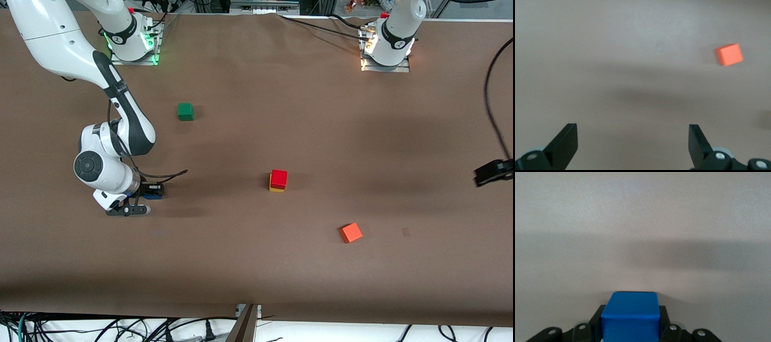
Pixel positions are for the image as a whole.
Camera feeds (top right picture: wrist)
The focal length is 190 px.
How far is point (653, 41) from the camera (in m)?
0.567
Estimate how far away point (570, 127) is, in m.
0.140
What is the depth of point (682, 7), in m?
0.551
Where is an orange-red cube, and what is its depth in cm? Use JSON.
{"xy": [729, 55], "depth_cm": 51.2}
